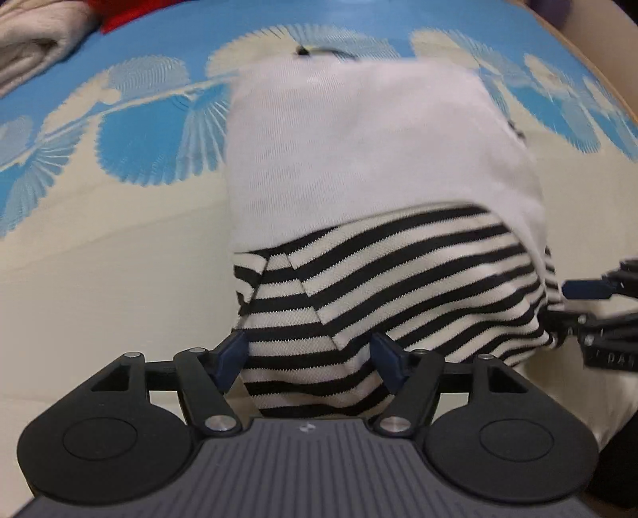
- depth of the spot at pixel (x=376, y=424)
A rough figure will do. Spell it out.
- six centimetres
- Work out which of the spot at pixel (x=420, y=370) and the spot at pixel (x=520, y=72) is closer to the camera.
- the spot at pixel (x=420, y=370)
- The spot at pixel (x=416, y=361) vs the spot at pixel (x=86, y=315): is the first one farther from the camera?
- nope
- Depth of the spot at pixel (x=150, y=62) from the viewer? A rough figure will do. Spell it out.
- thirty centimetres
